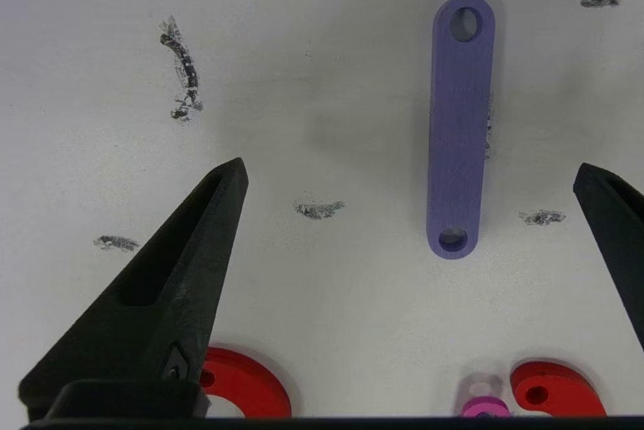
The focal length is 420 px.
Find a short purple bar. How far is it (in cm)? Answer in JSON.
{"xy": [460, 128], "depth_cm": 13.9}
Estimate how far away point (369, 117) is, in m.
0.15
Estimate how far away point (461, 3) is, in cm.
12.7
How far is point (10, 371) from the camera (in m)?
0.18
